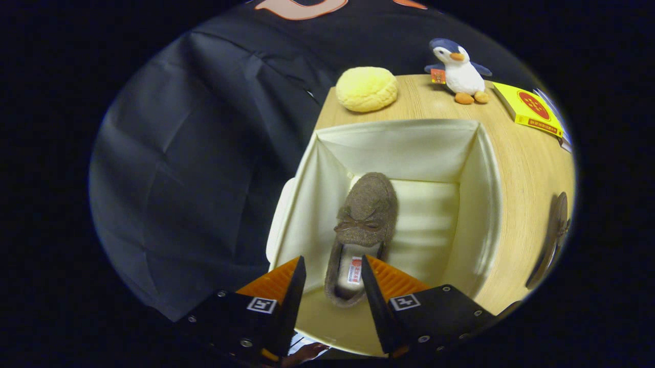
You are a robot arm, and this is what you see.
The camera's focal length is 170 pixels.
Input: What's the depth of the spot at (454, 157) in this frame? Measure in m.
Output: That's 0.17 m.
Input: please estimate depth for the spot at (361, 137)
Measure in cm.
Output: I'd estimate 19 cm.
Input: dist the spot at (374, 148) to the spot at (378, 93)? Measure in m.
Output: Roughly 0.22 m in a straight line.
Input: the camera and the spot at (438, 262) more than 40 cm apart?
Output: no
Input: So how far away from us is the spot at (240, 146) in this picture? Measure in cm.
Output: The camera is 58 cm from the spot at (240, 146).
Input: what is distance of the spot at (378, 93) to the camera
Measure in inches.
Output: Estimated at 12 in.
